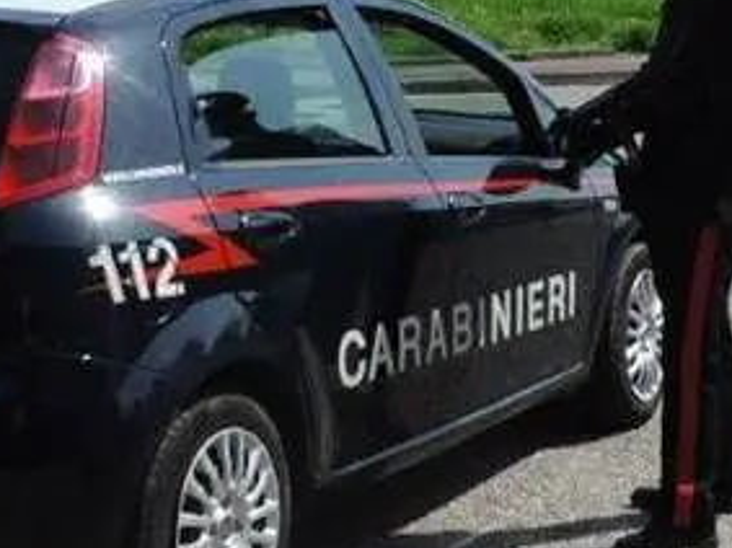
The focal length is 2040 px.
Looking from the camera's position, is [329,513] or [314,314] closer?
[314,314]

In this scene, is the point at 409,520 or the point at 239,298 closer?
the point at 239,298

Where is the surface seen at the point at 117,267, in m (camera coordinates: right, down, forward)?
(-0.51, -0.01, 4.20)

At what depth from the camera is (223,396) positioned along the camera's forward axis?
4.49m

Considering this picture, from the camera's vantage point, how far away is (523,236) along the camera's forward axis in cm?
573

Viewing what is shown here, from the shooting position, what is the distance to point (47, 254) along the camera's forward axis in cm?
411

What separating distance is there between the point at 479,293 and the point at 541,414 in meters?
1.37

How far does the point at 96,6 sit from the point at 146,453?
1.06 metres

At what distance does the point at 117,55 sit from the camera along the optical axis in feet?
14.7

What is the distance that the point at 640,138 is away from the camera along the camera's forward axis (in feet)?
18.3

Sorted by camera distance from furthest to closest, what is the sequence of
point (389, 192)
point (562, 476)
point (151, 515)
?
point (562, 476)
point (389, 192)
point (151, 515)

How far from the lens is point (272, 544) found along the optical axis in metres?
4.67

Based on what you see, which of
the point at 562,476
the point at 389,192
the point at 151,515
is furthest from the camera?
the point at 562,476

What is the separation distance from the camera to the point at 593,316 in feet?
20.6

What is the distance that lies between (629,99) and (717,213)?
0.39 m

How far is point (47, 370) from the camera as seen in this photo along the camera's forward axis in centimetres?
409

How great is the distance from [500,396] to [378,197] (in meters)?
0.90

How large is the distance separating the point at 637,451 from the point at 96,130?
275 centimetres

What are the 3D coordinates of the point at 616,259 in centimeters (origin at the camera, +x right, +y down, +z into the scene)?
(78, -5, 637)

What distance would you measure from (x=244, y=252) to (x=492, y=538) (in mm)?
1420

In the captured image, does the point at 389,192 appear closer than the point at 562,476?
Yes

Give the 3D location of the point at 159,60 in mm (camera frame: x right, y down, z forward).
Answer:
(-467, -481, 4573)

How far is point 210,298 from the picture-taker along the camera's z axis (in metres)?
4.43
